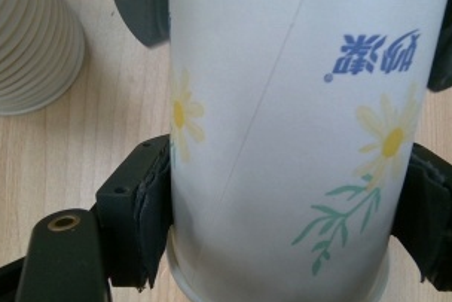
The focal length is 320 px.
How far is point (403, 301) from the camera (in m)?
0.174
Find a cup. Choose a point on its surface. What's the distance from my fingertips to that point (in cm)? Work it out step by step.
Where the fingertips would meet: at (272, 159), depth: about 11.2 cm
Cup: at (286, 159), depth: about 5.2 cm
Forward = object depth - fingertip depth = 5.2 - 11.2 = -6.0 cm
Right of the fingertips: about -0.3 cm
Down from the fingertips: about -0.1 cm
Straight-line distance = sqrt(forward^2 + right^2 + down^2) = sqrt((-6.0)^2 + (-0.3)^2 + (-0.1)^2) = 6.0 cm
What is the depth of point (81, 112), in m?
0.165
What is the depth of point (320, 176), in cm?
5.3
